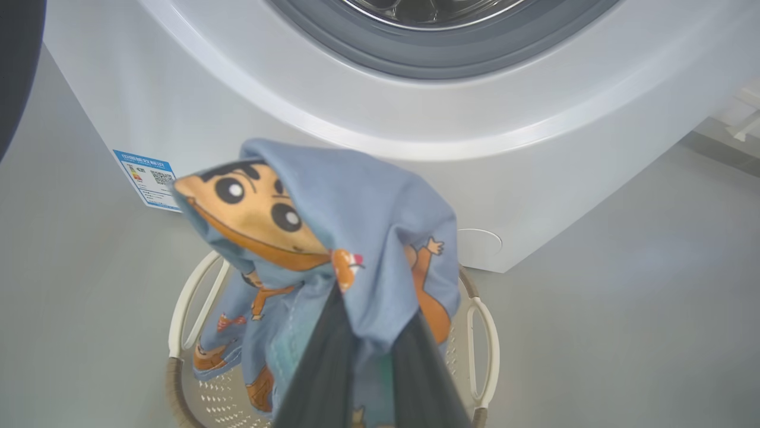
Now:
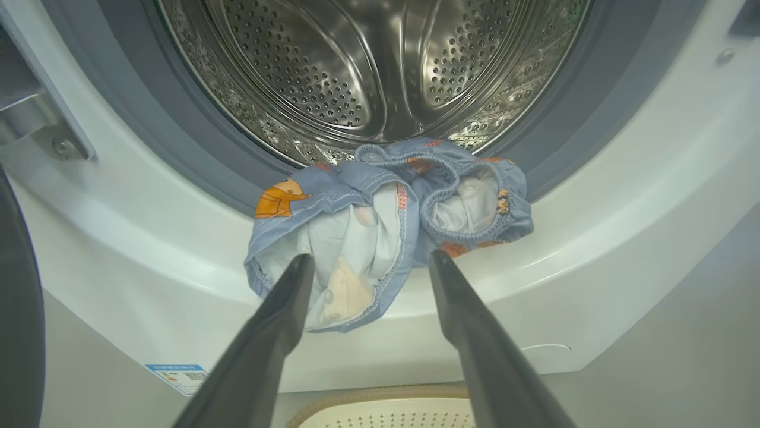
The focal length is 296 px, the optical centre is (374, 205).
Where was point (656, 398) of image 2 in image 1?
[552, 307]
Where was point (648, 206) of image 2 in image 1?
[609, 99]
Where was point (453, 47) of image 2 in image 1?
out of view
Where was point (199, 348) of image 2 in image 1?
[174, 141]
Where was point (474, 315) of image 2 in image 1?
on the gripper
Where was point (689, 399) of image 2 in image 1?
[577, 315]
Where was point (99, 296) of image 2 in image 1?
[87, 41]
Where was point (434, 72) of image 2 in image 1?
out of view
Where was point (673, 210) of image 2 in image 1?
[627, 107]
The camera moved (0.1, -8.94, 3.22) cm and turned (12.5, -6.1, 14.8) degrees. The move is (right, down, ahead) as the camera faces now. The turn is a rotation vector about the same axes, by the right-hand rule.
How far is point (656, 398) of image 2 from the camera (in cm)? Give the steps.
Match in image 1: (552, 307)
Lens distortion: too large to triangulate
Depth by eye: about 39.0 cm
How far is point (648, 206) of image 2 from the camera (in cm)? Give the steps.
Match in image 1: (609, 99)
Lens distortion: too large to triangulate
Depth by eye: about 20.7 cm
